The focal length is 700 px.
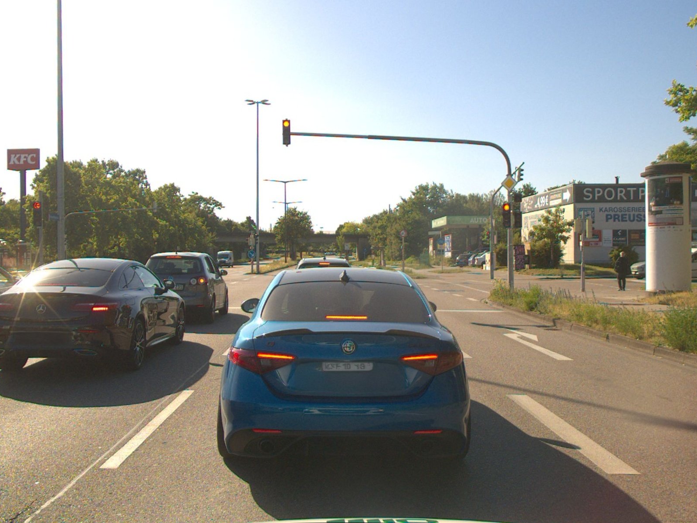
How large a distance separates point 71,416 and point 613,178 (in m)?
54.8

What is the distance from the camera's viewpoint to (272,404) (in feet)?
14.5

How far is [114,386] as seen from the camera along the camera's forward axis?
27.2 ft

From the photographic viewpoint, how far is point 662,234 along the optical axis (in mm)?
22608

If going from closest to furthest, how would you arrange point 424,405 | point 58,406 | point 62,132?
point 424,405, point 58,406, point 62,132

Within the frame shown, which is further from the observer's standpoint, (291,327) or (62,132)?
(62,132)

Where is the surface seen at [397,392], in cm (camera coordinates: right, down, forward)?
(32, 80, 453)

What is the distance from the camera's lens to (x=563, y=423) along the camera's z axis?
22.0 ft

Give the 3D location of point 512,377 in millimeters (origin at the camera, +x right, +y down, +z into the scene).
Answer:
(2168, 1461, 9349)

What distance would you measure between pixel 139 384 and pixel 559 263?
50555 mm

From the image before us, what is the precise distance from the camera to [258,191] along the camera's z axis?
61.3m

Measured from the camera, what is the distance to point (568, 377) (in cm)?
930

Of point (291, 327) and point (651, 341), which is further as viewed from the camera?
point (651, 341)

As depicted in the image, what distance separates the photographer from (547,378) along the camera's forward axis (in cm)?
928

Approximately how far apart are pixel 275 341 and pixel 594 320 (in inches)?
488

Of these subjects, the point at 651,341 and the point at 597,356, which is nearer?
the point at 597,356

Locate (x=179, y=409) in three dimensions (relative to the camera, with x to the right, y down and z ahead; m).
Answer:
(-1.69, 1.41, 7.02)

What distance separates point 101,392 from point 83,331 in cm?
84

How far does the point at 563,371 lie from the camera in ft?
32.0

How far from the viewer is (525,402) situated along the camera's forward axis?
767cm

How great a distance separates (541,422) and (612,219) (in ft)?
174

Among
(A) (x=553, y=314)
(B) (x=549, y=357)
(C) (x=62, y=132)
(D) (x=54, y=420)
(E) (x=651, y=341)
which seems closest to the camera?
(D) (x=54, y=420)

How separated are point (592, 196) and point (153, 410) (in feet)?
175
